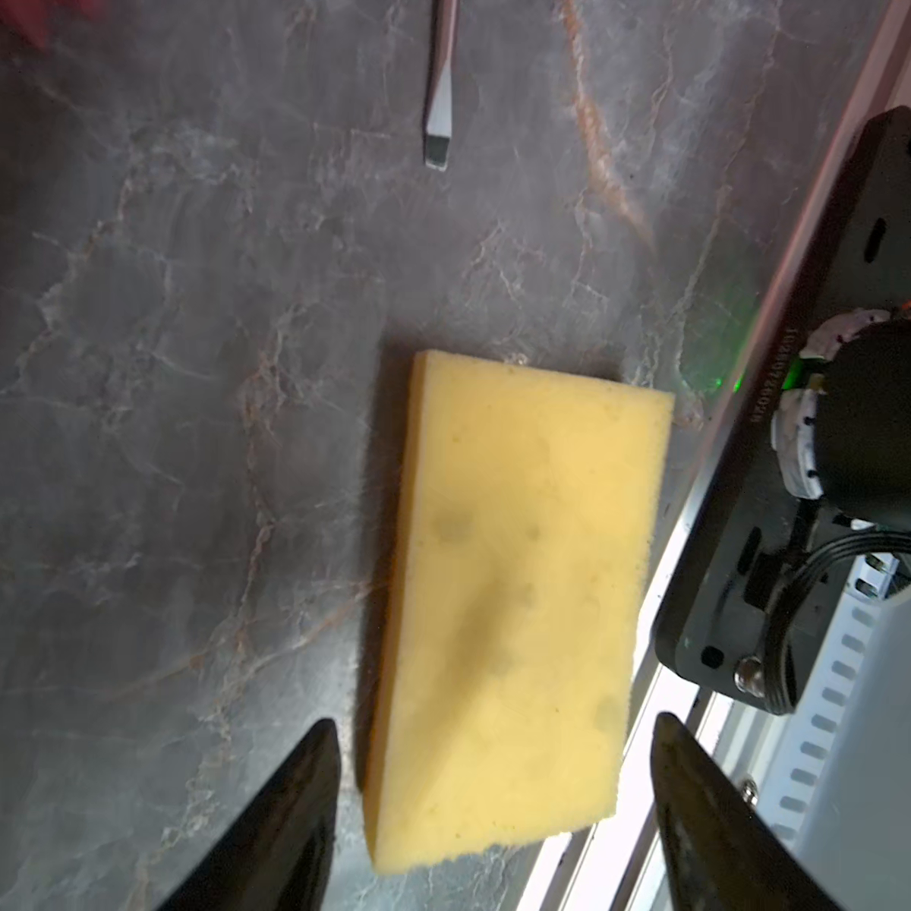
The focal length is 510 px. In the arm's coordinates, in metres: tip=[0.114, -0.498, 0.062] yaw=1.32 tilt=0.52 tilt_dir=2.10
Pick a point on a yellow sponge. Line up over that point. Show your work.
Yellow sponge: at (534, 450)
Where the gripper would land: (443, 670)
Gap right in the picture ~ 0.023 m
Gap up in the picture ~ 0.048 m
Picture right, in the arm's axes = (cos(yaw), sin(yaw)) = (cos(1.32), sin(1.32)) = (0.248, 0.969)
Picture up, in the arm's axes = (-sin(yaw), cos(yaw)) = (-0.969, 0.248)
Move = gap right * picture right + gap up * picture up = 0.023 * (0.248, 0.969) + 0.048 * (-0.969, 0.248) = (-0.041, 0.034) m
New position = tip + move = (0.114, -0.498) + (-0.041, 0.034) = (0.073, -0.464) m
Distance to move = sqrt((-0.041)**2 + 0.034**2) = 0.053 m
Lined up already (within 0.02 m)? 0.053 >= 0.02, so no
